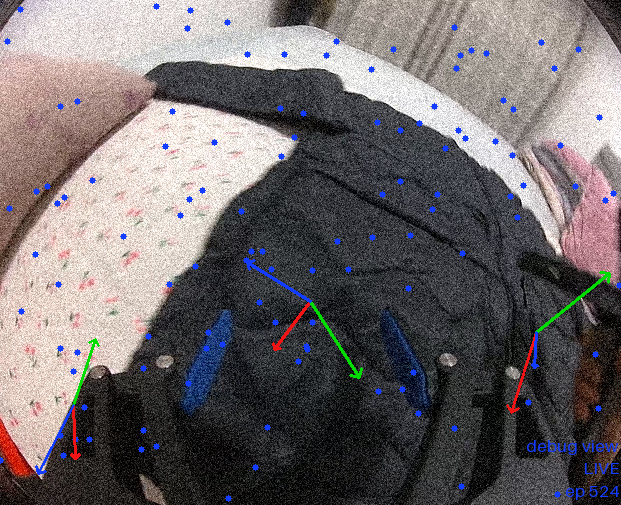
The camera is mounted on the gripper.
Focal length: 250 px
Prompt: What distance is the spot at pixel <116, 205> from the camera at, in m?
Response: 0.171 m

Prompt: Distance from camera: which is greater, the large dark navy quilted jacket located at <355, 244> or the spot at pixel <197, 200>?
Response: the spot at pixel <197, 200>

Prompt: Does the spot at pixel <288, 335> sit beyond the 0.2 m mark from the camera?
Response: no

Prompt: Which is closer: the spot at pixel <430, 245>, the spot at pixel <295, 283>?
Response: the spot at pixel <295, 283>

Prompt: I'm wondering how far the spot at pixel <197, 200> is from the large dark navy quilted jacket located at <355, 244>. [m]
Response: 0.141 m

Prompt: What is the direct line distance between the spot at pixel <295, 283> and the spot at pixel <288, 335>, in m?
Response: 0.032 m

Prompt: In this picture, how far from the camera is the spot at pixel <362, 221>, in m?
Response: 0.190 m

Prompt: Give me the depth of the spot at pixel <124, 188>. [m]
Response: 0.183 m

